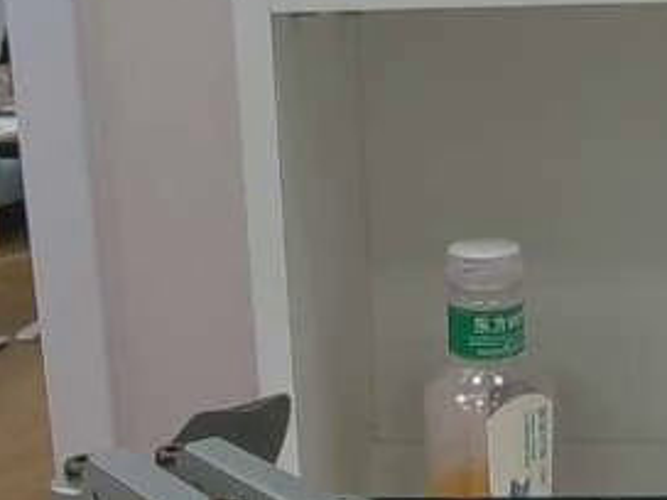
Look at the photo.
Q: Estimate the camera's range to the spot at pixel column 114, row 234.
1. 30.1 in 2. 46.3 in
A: 1. 30.1 in
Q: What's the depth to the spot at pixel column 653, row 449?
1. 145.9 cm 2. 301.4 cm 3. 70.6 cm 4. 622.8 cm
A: 3. 70.6 cm
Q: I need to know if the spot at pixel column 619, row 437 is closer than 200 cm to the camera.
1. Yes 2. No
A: 1. Yes
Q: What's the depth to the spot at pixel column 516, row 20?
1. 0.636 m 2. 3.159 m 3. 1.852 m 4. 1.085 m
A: 1. 0.636 m
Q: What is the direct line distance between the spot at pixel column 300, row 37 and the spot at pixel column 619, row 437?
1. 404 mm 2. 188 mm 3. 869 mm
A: 1. 404 mm
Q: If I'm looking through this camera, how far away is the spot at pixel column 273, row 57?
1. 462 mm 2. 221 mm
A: 1. 462 mm
